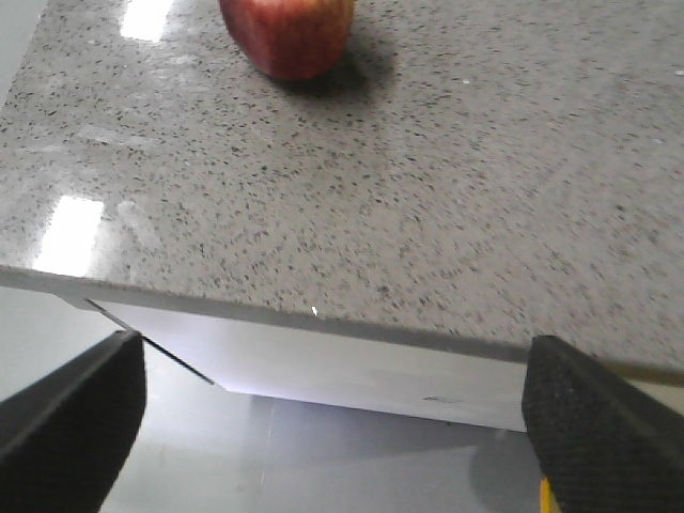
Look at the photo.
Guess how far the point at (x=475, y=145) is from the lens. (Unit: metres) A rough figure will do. It's 0.30 m away.
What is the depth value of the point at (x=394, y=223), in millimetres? Depth: 277 mm.
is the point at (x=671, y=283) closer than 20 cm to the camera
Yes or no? No.
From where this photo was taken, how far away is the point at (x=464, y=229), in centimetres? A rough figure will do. Close to 28 cm.
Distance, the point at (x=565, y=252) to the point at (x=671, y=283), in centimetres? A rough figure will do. The distance is about 6 cm.
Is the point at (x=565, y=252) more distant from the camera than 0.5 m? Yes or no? No.
